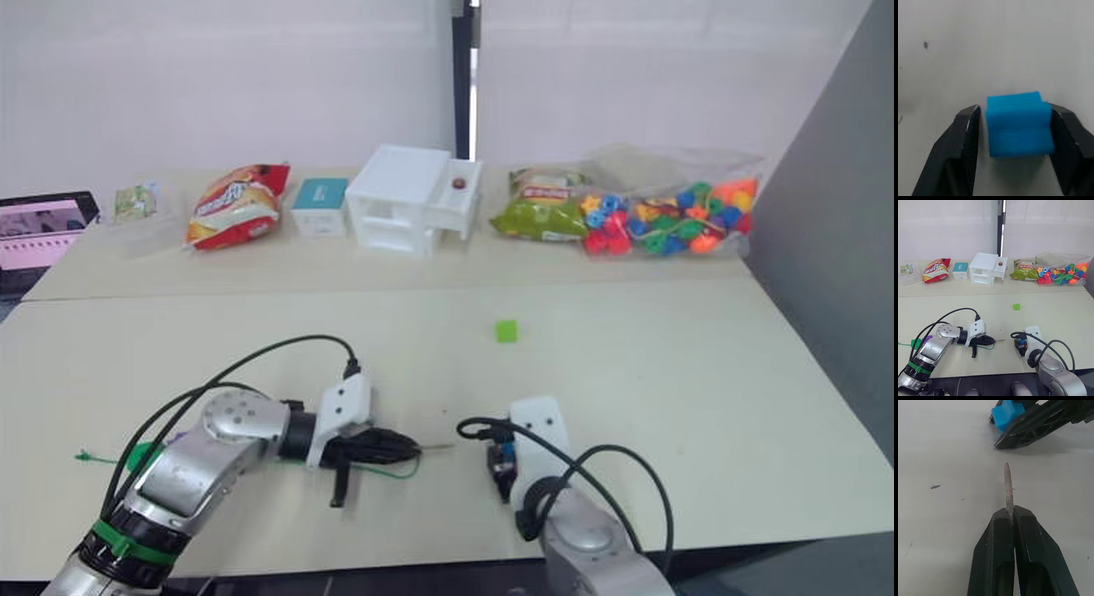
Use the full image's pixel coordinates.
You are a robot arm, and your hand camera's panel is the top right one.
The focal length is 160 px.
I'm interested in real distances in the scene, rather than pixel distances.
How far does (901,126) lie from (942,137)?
2.28 inches

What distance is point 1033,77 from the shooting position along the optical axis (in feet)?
0.380

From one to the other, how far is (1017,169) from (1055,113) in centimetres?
3.7

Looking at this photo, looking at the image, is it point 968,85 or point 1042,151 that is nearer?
point 1042,151

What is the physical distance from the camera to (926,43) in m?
0.139

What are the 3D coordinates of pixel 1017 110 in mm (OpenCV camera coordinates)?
(11, 6, 80)

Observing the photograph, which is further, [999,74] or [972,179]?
[999,74]

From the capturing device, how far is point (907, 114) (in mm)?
112

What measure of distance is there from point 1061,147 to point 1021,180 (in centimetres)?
2.9

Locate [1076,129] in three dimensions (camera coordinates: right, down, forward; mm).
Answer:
(34, 13, 66)

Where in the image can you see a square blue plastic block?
[1018,123]

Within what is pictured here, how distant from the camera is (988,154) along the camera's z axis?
9.0 centimetres

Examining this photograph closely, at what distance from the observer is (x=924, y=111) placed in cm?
11.2

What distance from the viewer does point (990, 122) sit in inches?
3.22

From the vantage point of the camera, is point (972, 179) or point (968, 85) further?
point (968, 85)

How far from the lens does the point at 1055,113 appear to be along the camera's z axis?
3.09 inches

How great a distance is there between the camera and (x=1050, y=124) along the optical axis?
3.28 inches
